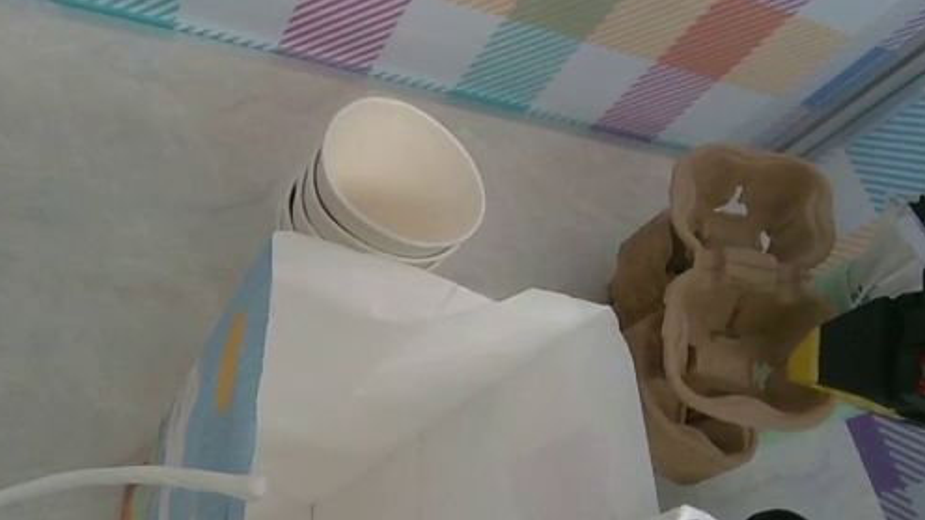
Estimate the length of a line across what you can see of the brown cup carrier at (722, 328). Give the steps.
Real size ≈ 22.7 cm
Opposite edges: (721, 472), (724, 146)
Size in pixels = √((724 - 721)² + (472 - 146)²) = 326 px
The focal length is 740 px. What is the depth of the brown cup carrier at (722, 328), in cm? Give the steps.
Distance from the camera = focal length × real size / size in pixels = 740 × 22.7 / 326 = 51.5 cm
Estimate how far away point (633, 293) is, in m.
0.565
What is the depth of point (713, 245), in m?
0.499
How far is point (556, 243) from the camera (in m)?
0.644
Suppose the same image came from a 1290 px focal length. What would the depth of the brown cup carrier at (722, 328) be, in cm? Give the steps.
Distance from the camera = focal length × real size / size in pixels = 1290 × 22.7 / 326 = 89.8 cm
